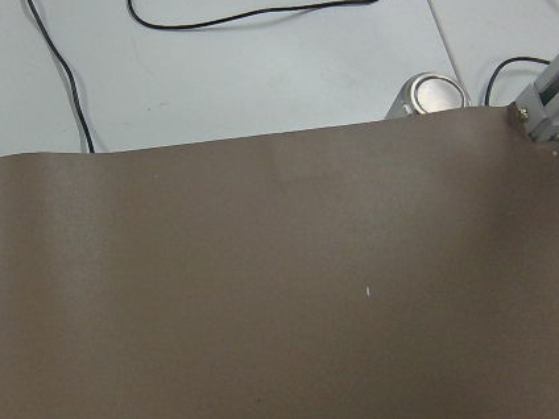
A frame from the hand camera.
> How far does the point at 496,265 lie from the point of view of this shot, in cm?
The camera is 37.7 cm from the point at 496,265.
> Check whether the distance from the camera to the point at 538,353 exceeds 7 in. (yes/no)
yes
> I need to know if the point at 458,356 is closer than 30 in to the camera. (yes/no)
yes
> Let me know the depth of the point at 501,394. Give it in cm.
Roughly 34.8 cm.
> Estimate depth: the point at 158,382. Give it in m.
Roughly 0.322 m from the viewpoint.
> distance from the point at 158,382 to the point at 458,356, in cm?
Just about 16.6 cm.
